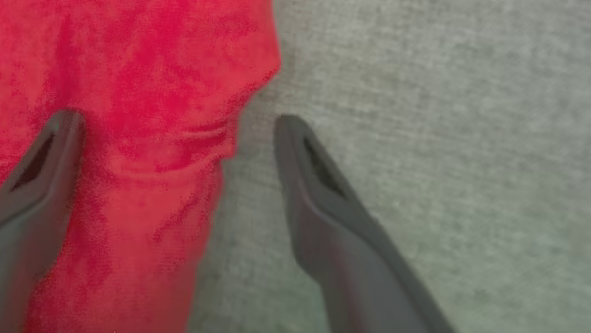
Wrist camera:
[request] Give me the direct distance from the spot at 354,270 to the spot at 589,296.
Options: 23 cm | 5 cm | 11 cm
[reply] 5 cm
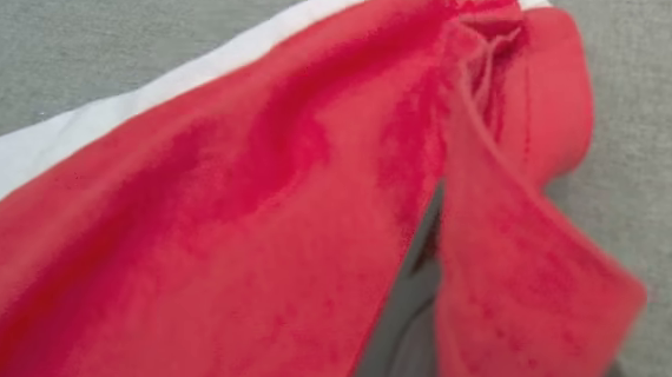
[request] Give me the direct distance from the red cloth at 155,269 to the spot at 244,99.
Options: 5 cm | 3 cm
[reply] 5 cm
